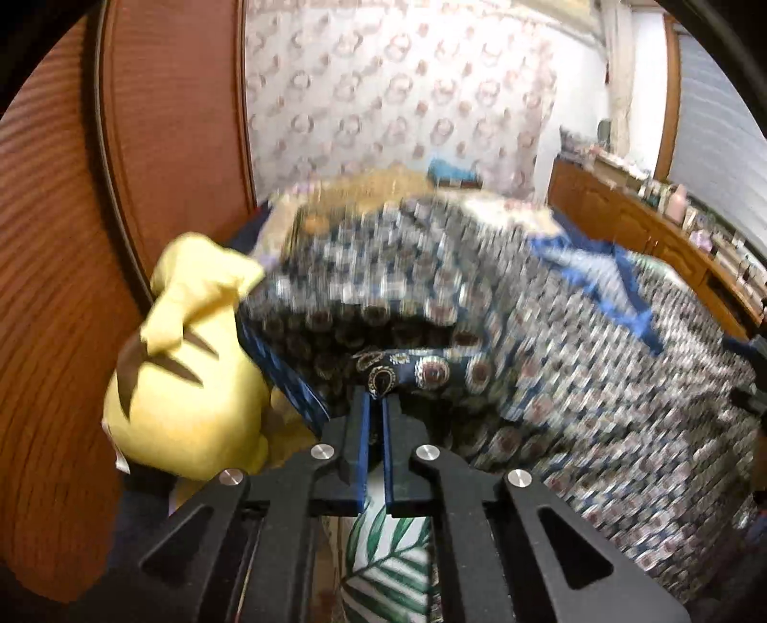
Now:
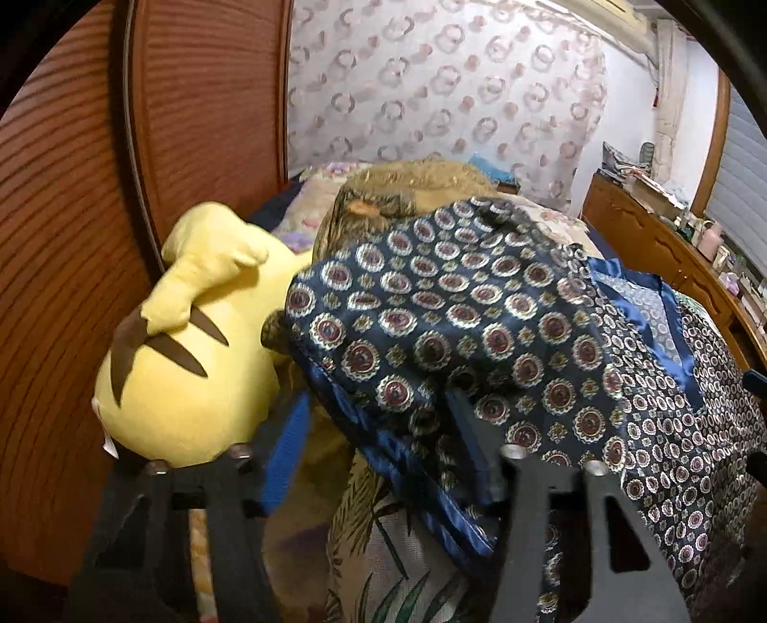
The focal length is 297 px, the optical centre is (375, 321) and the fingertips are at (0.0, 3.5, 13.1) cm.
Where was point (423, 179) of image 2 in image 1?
[365, 189]
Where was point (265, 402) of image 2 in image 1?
[257, 402]
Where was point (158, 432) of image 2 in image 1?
[165, 441]
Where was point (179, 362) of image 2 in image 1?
[177, 375]
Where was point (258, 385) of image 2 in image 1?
[248, 387]
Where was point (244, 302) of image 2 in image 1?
[228, 319]
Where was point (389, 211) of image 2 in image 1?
[335, 221]
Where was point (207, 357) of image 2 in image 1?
[201, 369]
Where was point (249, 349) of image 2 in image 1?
[236, 358]
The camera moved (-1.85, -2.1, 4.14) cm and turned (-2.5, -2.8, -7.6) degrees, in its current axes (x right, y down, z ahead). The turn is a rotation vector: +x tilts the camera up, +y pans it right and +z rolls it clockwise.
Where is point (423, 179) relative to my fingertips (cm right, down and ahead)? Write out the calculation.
In image 1: (365, 189)
Lens distortion: too large to triangulate
Depth: about 23.9 cm
Right of the camera: about 4.2 cm
Down from the camera: about -12.5 cm
Offset = (right, down, depth) - fingertips = (4.2, -12.5, 23.9) - (0.0, 3.5, 13.1) = (4.2, -16.0, 10.8) cm
Is that point where the fingertips would close? no
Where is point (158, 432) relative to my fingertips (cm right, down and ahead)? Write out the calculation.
In image 1: (165, 441)
Lens distortion: too large to triangulate
Depth: about 20.9 cm
Right of the camera: about -20.3 cm
Down from the camera: about 10.4 cm
Offset = (right, down, depth) - fingertips = (-20.3, 10.4, 20.9) - (0.0, 3.5, 13.1) = (-20.3, 6.9, 7.8) cm
Is that point where the fingertips would close? no
